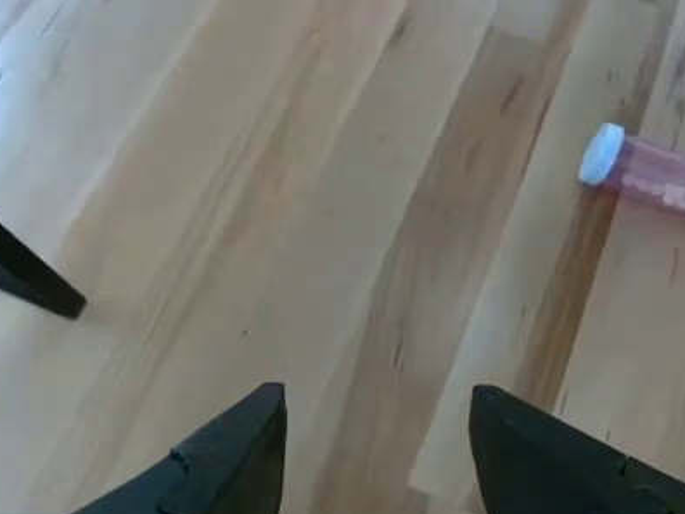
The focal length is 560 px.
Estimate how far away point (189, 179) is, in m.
0.26
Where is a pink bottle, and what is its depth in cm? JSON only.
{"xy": [632, 165], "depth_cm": 25.9}
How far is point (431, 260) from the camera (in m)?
0.25
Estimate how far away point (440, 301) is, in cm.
24.0
